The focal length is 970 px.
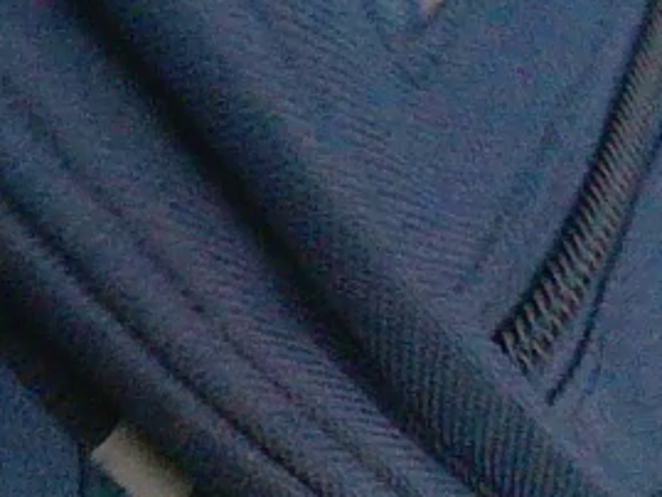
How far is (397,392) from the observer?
0.418 ft

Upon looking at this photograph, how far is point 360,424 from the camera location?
121 mm

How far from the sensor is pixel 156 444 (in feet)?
0.351

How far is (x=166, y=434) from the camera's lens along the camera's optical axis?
105 millimetres

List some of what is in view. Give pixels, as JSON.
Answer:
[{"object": "bag", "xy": [407, 202]}]

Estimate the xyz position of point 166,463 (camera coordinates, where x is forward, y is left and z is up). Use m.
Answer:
(0.110, 0.019, -0.025)

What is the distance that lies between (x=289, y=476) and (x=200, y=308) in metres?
0.023

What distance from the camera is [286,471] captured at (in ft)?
0.373

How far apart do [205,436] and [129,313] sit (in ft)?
0.055

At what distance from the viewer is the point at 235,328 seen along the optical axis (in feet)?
0.362

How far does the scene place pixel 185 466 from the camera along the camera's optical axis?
10.8 centimetres

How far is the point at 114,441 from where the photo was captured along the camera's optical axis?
0.106 metres

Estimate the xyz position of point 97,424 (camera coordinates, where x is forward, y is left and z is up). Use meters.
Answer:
(0.105, 0.026, -0.020)
